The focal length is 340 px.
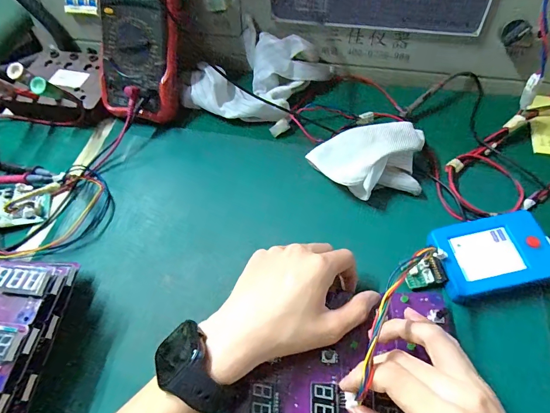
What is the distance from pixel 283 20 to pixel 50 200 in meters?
0.362

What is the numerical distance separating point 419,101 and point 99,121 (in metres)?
0.424

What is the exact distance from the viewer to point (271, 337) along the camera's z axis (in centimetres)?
24.9

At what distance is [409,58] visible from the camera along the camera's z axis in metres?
0.452

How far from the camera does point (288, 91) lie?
0.466 meters

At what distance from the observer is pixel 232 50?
1.584 feet

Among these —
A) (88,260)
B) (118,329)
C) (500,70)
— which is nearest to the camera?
(118,329)

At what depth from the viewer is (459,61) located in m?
0.436

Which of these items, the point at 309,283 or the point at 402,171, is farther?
the point at 402,171

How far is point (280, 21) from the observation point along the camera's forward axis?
1.496 ft

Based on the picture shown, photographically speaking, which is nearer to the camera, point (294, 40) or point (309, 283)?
point (309, 283)

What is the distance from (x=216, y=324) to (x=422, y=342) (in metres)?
0.152

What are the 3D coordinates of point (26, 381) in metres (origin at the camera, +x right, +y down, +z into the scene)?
(-0.200, 0.141, 0.284)

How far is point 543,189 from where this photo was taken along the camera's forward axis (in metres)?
0.363

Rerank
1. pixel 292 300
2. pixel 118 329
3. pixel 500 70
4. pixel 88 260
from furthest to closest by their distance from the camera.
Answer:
pixel 500 70
pixel 88 260
pixel 118 329
pixel 292 300

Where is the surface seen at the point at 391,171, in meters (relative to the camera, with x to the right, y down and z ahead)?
(0.129, -0.038, 0.378)

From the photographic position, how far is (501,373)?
290 mm

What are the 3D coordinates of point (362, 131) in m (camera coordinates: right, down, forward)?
(0.096, -0.082, 0.376)

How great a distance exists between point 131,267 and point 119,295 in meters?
0.032

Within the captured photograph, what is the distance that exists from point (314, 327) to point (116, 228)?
257mm

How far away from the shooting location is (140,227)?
1.300 ft

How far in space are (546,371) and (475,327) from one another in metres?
0.060
